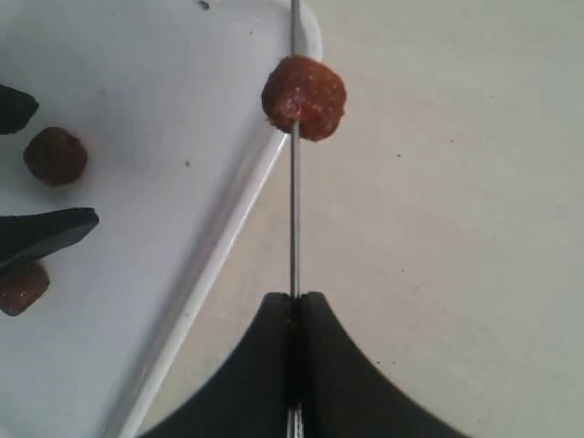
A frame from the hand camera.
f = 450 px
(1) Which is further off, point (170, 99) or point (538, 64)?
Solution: Point (170, 99).
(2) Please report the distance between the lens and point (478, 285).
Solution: 175 mm.
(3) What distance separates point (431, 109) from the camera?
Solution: 182 mm.
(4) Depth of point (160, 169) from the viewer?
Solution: 218 mm.
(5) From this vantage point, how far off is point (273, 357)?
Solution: 84 mm.
